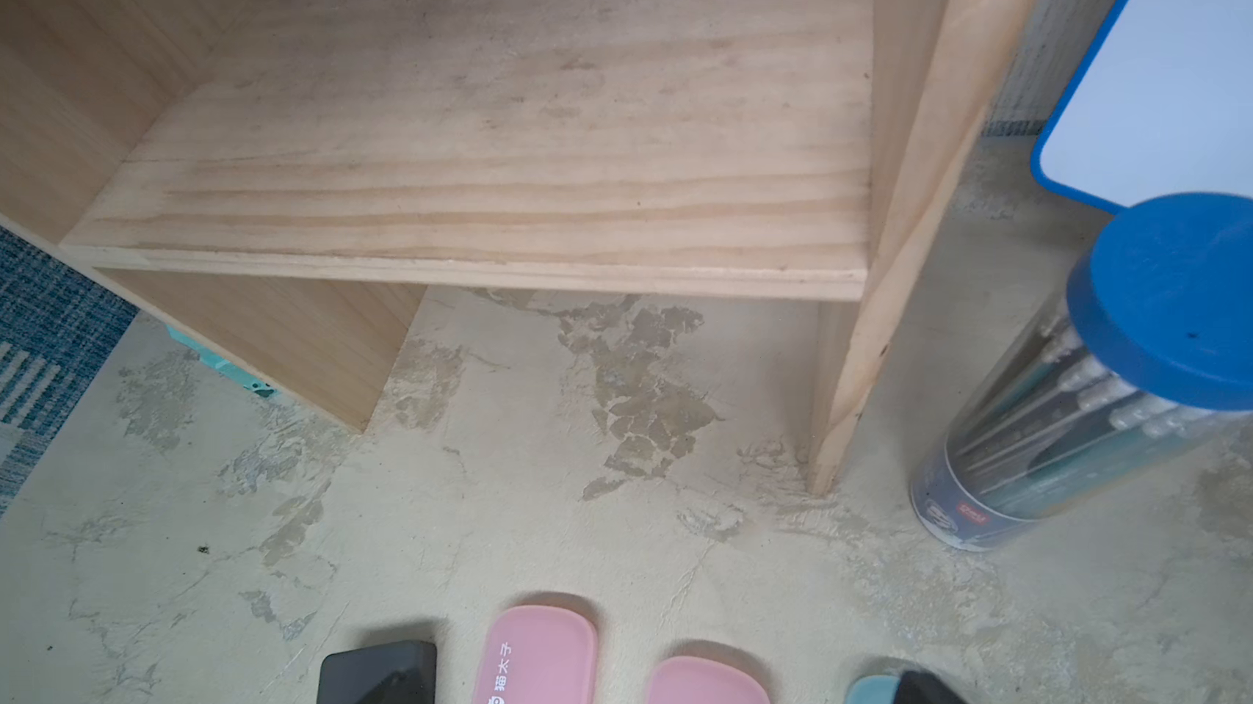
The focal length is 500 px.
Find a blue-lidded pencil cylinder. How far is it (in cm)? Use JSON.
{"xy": [1212, 305], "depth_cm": 14.4}
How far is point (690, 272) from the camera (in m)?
0.171
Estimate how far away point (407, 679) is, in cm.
9.1
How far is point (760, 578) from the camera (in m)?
0.333
